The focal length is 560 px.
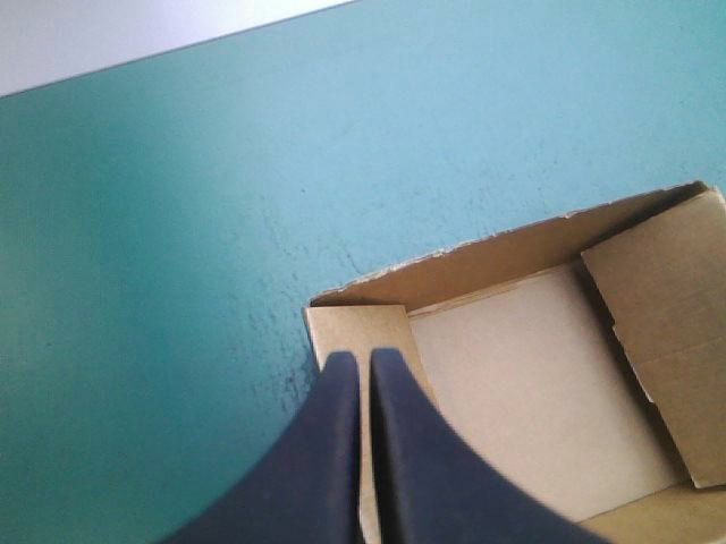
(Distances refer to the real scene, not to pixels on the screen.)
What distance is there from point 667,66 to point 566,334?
28.9cm

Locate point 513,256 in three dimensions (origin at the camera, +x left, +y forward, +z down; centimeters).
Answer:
(-10.2, 36.9, 0.8)

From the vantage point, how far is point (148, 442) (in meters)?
0.404

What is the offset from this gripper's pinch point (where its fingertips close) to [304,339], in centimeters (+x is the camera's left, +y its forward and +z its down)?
(4.3, 31.2, 4.2)

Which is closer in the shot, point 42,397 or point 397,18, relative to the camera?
point 42,397

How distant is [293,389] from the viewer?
0.419 metres

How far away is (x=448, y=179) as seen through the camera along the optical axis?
0.483 meters

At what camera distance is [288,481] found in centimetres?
7.2

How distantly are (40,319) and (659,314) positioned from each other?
44.7cm

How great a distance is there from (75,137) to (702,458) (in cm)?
53.6

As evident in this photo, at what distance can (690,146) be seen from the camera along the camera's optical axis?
502 mm

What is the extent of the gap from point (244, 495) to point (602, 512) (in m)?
0.400

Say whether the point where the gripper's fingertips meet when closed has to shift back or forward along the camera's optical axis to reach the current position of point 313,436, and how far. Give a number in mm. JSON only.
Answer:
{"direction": "back", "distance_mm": 37}

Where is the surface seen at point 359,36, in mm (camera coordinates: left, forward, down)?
(0, 537, -199)

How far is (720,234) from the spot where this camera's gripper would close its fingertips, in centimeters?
30.1

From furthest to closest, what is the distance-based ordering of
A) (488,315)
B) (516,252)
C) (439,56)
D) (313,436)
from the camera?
(439,56)
(488,315)
(516,252)
(313,436)

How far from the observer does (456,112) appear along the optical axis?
0.508 metres

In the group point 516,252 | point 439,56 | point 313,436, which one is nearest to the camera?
point 313,436

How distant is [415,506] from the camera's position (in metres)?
0.065

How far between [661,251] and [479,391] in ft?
0.519

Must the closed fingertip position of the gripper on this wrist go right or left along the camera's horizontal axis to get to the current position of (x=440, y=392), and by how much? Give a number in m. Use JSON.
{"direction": "right", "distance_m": 0.059}

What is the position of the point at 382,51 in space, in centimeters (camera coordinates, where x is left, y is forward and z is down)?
(-2.3, 53.1, -18.2)

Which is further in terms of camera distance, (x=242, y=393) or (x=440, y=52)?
(x=440, y=52)

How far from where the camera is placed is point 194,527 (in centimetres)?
6.2

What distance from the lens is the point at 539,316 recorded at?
0.439 m

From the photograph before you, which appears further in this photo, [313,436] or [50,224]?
[50,224]

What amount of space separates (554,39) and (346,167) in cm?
24.4
